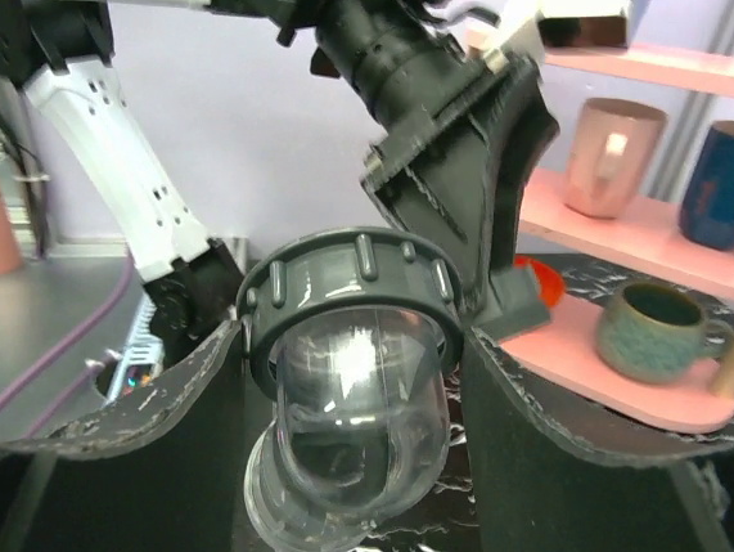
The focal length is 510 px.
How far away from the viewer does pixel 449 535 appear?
0.426m

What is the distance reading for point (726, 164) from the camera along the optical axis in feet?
1.489

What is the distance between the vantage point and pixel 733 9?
72.5 cm

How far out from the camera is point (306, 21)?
0.298 metres

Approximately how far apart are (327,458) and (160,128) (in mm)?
706

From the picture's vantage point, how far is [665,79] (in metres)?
0.409

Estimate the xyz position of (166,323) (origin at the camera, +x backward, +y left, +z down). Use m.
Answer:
(-0.476, 0.190, 0.045)

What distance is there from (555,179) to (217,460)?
24.14 inches

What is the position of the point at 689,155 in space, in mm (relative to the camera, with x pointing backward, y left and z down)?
(-827, -536, -201)

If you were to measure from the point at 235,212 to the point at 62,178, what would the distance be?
0.251m

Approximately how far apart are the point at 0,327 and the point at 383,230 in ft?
2.087

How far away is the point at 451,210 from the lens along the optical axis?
24.5 cm

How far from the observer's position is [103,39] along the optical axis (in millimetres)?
423

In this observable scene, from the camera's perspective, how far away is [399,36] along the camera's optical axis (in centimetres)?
27.4

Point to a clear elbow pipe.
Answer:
(349, 443)

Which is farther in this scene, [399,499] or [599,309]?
[599,309]

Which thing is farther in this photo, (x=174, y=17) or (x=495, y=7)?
(x=495, y=7)

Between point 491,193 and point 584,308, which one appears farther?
point 584,308
